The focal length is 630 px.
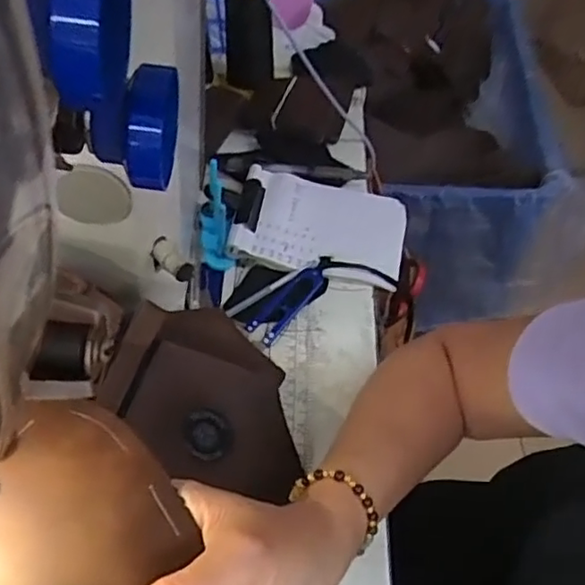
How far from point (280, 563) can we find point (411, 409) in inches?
5.97

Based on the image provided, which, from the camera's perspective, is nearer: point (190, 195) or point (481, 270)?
point (190, 195)

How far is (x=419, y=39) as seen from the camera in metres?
1.010

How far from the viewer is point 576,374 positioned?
1.024 ft

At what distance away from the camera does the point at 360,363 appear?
46.6 centimetres

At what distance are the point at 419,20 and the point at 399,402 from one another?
2.443 feet

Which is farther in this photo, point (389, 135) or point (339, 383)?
point (389, 135)

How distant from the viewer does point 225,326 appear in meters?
0.477

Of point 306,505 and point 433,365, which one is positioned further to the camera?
point 433,365

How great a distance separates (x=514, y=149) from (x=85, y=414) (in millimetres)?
939

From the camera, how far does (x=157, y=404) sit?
381 millimetres

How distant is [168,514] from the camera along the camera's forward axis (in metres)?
0.235

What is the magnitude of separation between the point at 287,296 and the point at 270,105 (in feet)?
0.815

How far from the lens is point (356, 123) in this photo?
623 millimetres

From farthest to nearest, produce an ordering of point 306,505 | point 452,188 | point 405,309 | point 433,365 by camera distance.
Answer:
point 452,188
point 405,309
point 433,365
point 306,505

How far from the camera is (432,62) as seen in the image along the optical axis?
98.7cm

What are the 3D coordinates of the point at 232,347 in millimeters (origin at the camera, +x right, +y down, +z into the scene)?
(-44, 40, 452)

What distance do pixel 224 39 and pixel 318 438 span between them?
434 mm

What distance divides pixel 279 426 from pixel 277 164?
25.8 cm

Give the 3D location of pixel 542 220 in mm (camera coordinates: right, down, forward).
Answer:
(326, -94, 828)

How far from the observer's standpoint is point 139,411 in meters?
0.373

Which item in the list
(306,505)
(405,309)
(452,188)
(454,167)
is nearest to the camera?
(306,505)

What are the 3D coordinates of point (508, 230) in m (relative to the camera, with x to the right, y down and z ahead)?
(0.283, -0.081, 0.830)
